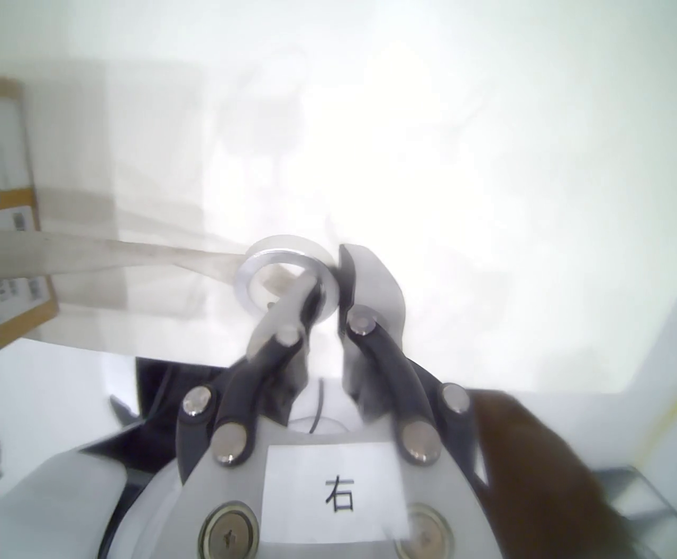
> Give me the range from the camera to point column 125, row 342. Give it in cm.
Approximately 27.6 cm.
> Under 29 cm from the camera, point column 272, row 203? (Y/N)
Y.
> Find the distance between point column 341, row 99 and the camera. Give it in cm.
Approximately 19.7 cm.
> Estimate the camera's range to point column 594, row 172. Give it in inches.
Approximately 8.5 in.
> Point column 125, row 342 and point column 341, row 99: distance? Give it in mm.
Approximately 330 mm.
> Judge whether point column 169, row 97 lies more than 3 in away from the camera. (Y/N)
Y.
